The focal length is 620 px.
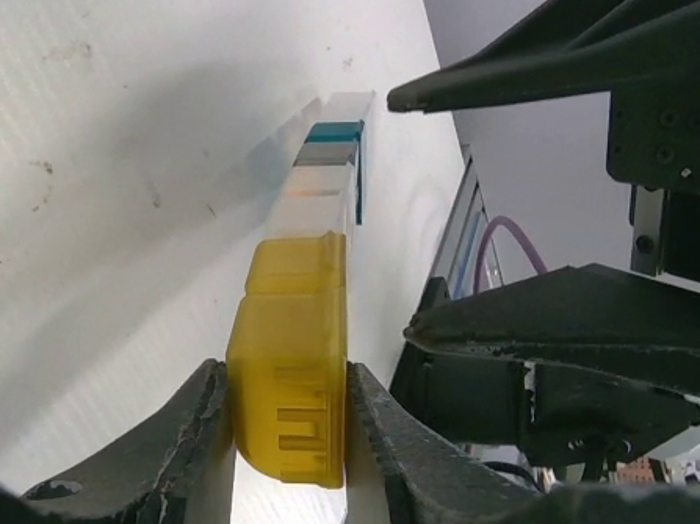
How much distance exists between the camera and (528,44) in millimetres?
159

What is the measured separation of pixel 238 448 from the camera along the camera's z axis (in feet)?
0.41

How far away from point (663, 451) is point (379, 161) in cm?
22.9

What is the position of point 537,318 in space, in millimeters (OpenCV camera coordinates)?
(49, 15, 166)

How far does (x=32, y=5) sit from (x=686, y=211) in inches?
7.83

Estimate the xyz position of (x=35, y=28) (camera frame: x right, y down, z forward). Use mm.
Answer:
(-86, -64, 162)

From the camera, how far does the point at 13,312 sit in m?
0.14

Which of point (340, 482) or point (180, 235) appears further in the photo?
point (180, 235)

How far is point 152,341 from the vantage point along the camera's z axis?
190mm

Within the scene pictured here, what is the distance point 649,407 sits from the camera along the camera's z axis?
1.072 feet

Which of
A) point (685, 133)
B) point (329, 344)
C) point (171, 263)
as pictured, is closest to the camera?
point (329, 344)

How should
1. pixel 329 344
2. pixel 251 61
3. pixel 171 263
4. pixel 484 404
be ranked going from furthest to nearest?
pixel 484 404
pixel 251 61
pixel 171 263
pixel 329 344

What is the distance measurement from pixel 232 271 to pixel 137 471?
161 millimetres

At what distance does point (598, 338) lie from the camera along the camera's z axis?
0.508 feet

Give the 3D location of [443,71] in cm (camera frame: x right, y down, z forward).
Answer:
(2.1, -4.3, 14.6)

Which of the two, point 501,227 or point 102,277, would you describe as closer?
point 102,277

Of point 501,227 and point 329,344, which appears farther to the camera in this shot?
point 501,227

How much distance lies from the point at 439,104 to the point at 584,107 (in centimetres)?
50.6

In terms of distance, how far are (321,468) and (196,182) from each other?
5.07 inches

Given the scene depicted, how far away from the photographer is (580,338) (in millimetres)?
156

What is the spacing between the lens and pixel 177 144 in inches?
8.38

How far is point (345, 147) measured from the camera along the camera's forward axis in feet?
0.78

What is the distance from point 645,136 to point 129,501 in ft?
0.57
